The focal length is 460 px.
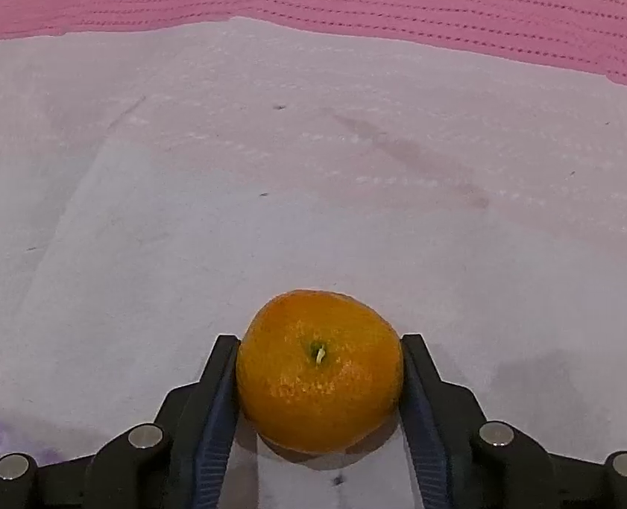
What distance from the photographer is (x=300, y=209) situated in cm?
16.3

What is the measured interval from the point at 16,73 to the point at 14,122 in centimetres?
7.4

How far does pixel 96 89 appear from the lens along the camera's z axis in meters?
0.226

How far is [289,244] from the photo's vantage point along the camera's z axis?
15.5 centimetres

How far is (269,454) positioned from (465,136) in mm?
144

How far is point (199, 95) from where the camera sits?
0.207 metres

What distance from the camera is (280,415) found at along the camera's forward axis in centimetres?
9.6

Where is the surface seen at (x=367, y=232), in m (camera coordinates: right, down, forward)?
(0.018, -0.008, 0.156)

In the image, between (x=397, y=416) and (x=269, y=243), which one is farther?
(x=269, y=243)

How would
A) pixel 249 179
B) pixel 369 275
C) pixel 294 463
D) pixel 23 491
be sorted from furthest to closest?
pixel 249 179
pixel 369 275
pixel 294 463
pixel 23 491

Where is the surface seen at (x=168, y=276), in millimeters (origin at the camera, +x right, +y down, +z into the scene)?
(-48, 8, 148)

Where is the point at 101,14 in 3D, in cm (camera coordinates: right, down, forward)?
(-16.7, -18.5, 29.7)

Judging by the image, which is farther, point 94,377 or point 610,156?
point 610,156

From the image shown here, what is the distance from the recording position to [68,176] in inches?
7.13

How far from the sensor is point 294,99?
20.3cm

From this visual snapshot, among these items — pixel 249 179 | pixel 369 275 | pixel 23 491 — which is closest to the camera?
pixel 23 491

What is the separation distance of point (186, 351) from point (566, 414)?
0.375 ft

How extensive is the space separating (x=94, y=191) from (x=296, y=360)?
124mm

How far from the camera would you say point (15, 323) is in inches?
5.51

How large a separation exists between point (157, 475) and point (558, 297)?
12.8 cm

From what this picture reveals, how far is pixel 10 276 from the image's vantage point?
0.501 feet

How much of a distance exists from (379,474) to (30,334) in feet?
0.399

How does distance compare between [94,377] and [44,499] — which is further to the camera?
[94,377]
